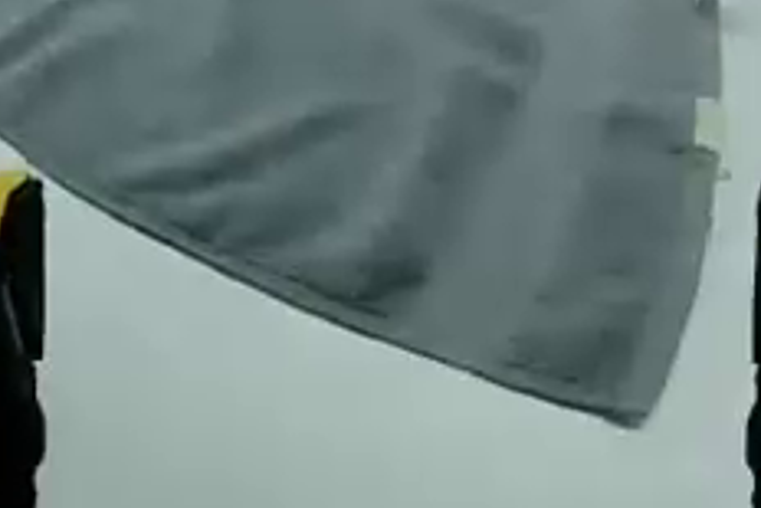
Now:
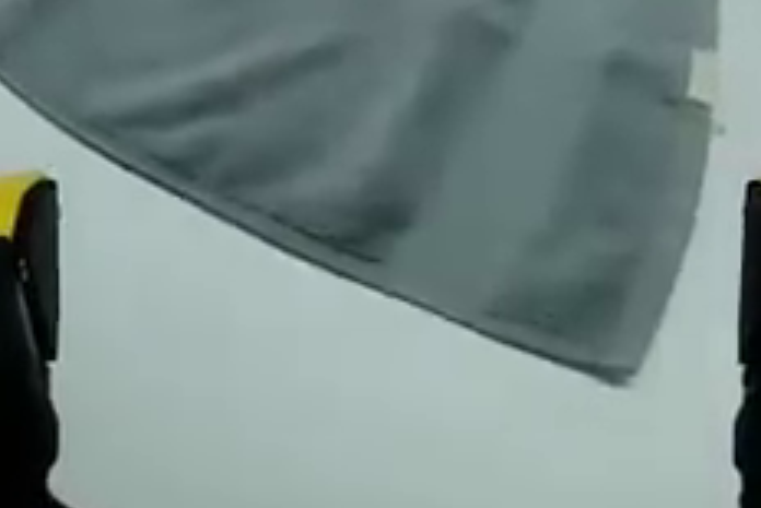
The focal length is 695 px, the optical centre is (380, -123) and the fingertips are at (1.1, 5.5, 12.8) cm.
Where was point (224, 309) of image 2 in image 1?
[240, 364]
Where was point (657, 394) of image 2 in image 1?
[669, 437]
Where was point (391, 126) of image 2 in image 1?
[401, 185]
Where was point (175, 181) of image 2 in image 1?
[188, 243]
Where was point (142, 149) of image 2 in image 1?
[156, 213]
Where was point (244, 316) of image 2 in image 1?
[259, 370]
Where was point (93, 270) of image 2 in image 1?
[106, 324]
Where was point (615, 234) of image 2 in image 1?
[624, 282]
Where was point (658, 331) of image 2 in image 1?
[670, 375]
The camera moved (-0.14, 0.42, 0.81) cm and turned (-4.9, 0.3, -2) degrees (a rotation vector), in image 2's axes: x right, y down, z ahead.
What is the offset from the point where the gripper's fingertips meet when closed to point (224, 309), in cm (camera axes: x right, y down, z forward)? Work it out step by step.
Same point in image 1: (240, 364)
Lens distortion: too large to triangulate
Estimated depth ≈ 19.6 cm
Right of the camera ≈ -5.3 cm
Down from the camera ≈ 14.5 cm
Offset = (right, down, depth) - fingertips = (-5.3, 14.5, 19.6) - (1.1, 5.5, 12.8) = (-6.4, 9.0, 6.8) cm
Is that point where the fingertips would close? no
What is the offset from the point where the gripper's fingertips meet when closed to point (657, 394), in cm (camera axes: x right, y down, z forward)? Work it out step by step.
Same point in image 1: (669, 437)
Lens distortion: too large to triangulate
Estimated depth ≈ 16.8 cm
Right of the camera ≈ 9.1 cm
Down from the camera ≈ 17.1 cm
Offset = (right, down, depth) - fingertips = (9.1, 17.1, 16.8) - (1.1, 5.5, 12.8) = (8.0, 11.6, 4.0) cm
Is that point where the fingertips would close? no
